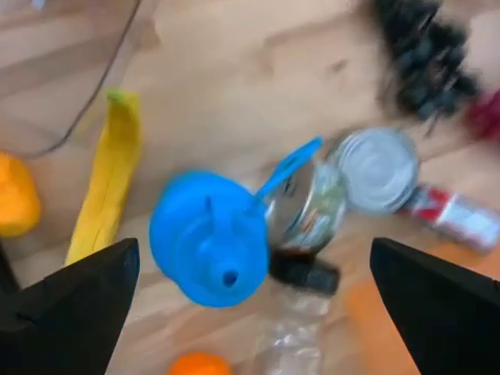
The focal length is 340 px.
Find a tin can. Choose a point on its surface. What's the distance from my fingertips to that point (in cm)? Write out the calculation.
Where the fingertips would meet: pixel (257, 250), depth ≈ 11.0 cm
Tin can: pixel (472, 224), depth ≈ 29.9 cm
Ahead = object depth − fingertip depth = 29.9 − 11.0 = 18.9 cm
Right of the fingertips ≈ 21.0 cm
Down from the fingertips ≈ 1.0 cm
Distance = √(ahead² + right² + down²) = √(18.9² + 21.0² + 1.0²) = 28.3 cm
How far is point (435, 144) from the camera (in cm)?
36.8
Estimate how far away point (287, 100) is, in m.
0.338
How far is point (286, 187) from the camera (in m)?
0.323
